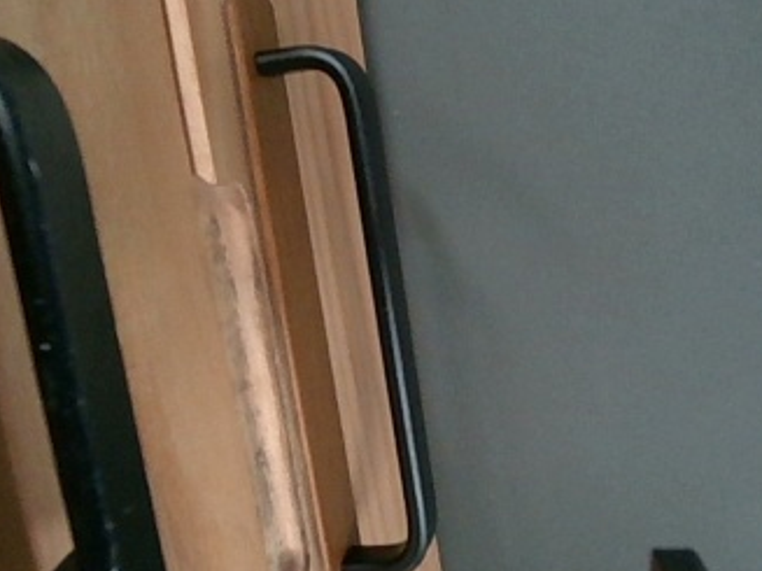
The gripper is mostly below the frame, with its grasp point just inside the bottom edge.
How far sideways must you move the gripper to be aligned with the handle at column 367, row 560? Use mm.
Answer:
12 mm left
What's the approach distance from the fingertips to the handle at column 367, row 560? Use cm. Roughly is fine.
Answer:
13 cm
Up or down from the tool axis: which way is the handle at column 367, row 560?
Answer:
down
